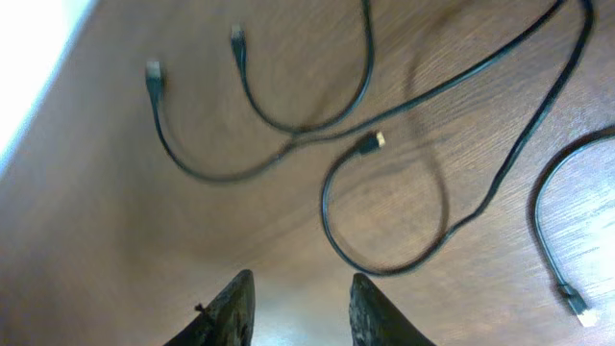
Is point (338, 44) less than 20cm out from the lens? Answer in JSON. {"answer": false}
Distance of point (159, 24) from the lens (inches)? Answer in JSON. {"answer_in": 15.5}
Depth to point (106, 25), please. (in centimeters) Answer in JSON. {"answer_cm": 42.4}
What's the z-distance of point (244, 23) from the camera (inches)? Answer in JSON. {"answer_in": 13.9}
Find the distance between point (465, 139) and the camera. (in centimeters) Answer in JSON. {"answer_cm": 29.4}
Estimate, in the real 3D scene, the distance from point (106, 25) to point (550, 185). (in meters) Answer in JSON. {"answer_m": 0.556}
